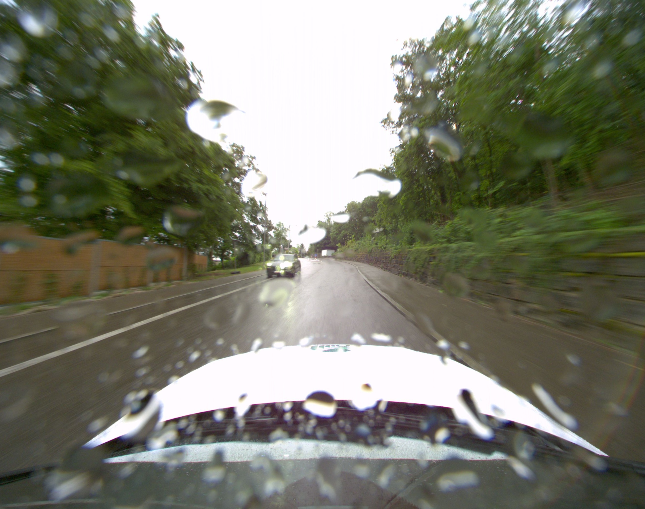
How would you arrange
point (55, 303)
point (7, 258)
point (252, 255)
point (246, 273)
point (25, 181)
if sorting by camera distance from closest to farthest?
1. point (7, 258)
2. point (55, 303)
3. point (25, 181)
4. point (246, 273)
5. point (252, 255)

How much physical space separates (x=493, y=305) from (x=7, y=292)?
1248 cm

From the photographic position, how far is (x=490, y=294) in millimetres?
6876

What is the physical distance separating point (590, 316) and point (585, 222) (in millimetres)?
2033

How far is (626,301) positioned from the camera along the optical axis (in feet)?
12.0

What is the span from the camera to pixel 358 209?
77661 millimetres

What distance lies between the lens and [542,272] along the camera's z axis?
5.08 meters

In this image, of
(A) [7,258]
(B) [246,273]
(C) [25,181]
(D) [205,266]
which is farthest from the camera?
(D) [205,266]

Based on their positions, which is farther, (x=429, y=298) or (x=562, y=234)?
(x=429, y=298)

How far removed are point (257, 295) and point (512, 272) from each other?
814 centimetres

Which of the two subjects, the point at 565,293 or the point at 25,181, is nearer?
the point at 565,293

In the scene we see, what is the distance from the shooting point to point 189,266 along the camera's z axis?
1473cm

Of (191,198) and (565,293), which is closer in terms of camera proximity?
(565,293)

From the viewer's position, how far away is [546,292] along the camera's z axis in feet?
16.3

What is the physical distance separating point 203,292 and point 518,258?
10.8 m

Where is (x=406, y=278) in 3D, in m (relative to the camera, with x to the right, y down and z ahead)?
(4.84, 1.52, 14.66)

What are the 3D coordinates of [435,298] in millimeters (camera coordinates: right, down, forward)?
(3626, 1496, 8076)

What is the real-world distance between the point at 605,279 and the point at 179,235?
48.5ft

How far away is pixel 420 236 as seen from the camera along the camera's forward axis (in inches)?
570

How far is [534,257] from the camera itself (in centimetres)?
524

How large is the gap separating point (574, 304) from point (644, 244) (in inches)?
53.9

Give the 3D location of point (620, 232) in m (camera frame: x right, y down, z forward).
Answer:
(4.76, -0.33, 3.91)

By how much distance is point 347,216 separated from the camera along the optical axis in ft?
258
